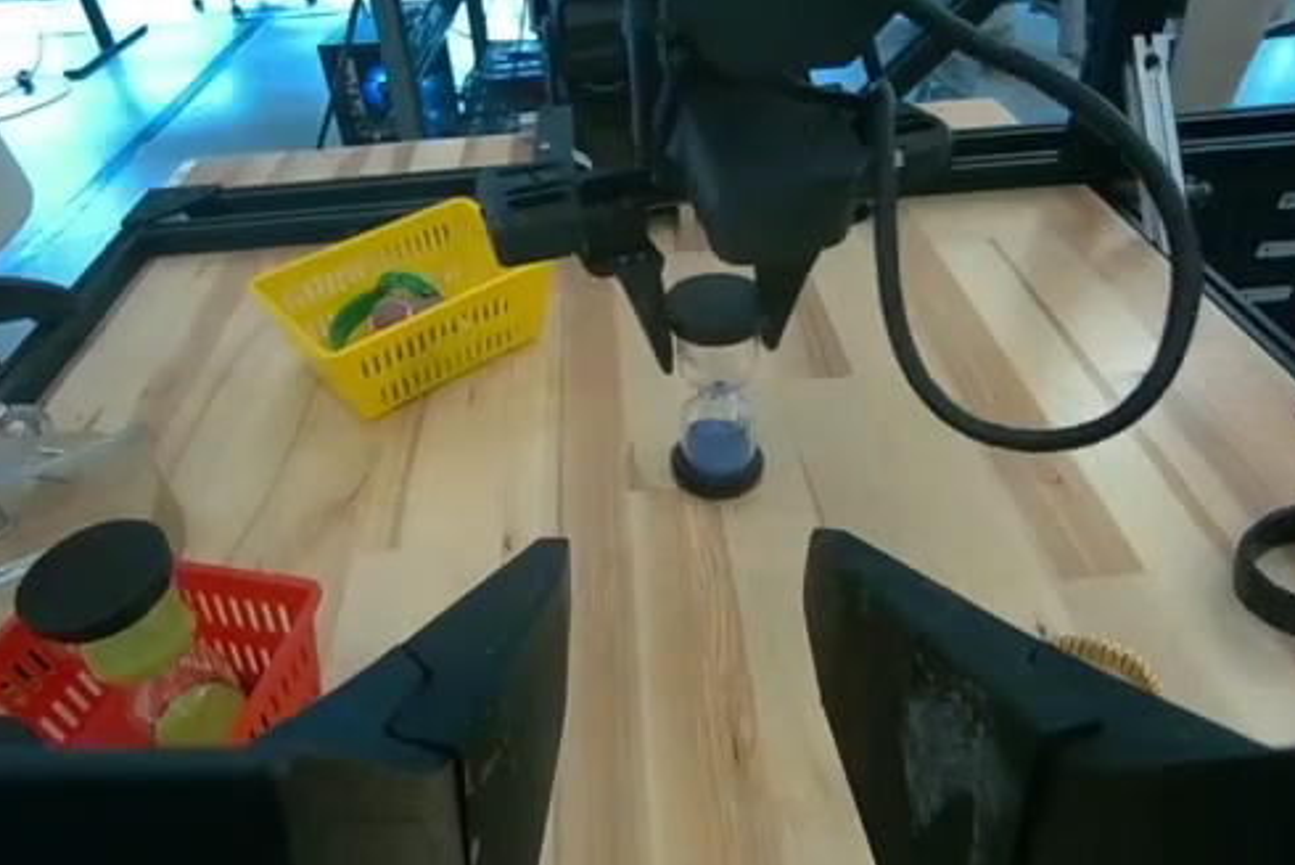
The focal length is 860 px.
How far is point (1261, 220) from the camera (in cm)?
65.6
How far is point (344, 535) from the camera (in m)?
0.415
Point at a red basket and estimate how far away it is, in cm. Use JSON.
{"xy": [22, 678], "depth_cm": 31.5}
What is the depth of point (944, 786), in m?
0.071
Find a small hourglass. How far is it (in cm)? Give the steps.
Pixel: (714, 453)
Endpoints: (712, 276), (717, 498)
Apparent size = √((717 - 712)² + (498 - 276)²) = 222 px
Real size ≈ 10.7 cm
Depth = focal length · real size / apparent size = 860 · 10.7 / 222 = 41.5 cm
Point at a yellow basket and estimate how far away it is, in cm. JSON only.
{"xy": [487, 318], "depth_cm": 49.3}
